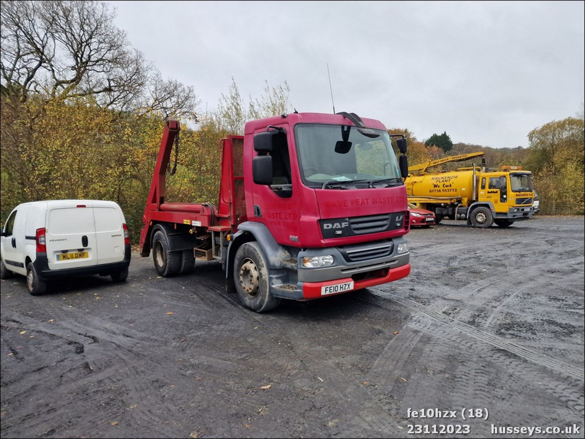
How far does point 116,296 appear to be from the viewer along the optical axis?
657cm

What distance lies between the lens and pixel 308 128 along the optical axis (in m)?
4.90

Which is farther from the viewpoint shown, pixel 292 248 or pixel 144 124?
pixel 144 124

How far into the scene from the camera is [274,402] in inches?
117

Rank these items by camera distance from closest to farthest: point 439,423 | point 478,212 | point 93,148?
point 439,423
point 93,148
point 478,212

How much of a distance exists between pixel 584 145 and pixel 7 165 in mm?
12286

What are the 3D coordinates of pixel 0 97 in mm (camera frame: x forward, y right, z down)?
(8555, -6850, -2859)

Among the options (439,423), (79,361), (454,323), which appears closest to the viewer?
(439,423)

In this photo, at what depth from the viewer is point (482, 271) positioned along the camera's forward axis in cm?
779

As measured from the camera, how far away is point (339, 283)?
4.75 metres

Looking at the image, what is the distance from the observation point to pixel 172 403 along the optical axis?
2990 millimetres

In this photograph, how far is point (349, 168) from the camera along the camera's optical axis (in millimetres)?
5023

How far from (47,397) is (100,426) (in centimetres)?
80

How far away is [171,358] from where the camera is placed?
3908 mm

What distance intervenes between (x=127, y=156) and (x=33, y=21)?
9.54 metres

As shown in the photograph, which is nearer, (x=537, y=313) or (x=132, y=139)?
(x=537, y=313)

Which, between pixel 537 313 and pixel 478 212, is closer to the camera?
pixel 537 313

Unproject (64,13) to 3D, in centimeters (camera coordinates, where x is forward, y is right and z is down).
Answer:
(473, -296, -267)

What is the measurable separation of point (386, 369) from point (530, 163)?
22445 millimetres

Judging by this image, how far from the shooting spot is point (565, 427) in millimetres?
2492

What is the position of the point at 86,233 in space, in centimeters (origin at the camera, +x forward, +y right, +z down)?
(657, -372, 25)

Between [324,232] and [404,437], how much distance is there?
251 cm

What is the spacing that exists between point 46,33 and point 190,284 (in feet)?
15.4
